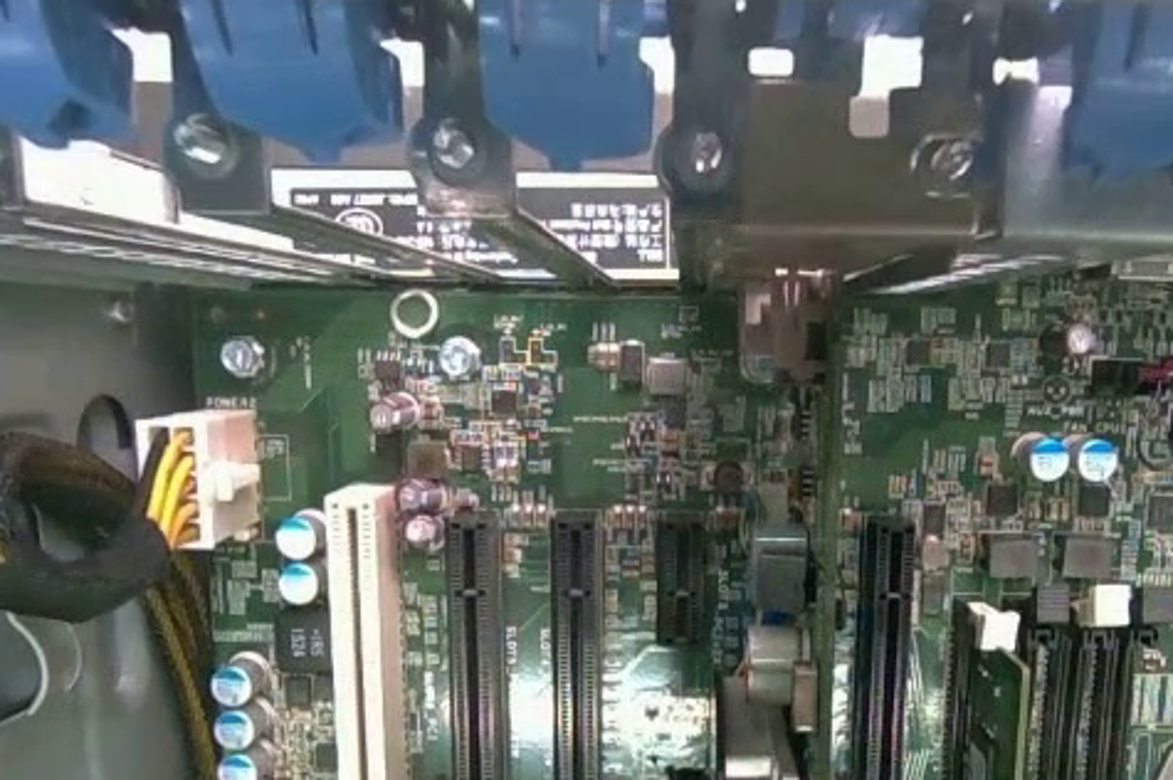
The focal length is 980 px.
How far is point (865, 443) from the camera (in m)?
0.192
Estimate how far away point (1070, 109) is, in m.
0.072
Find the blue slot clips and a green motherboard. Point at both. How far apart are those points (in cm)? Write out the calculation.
Blue slot clips: at (300, 60), depth ~ 6.5 cm
Green motherboard: at (546, 430), depth ~ 19.0 cm
Gap in the image plane ~ 1.7 cm
Depth gap = 19.0 - 6.5 = 12.5 cm
Distance = sqrt(gap in the image plane**2 + depth gap**2) = sqrt(1.7**2 + 12.5**2) = 12.6 cm
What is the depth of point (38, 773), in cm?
15.5
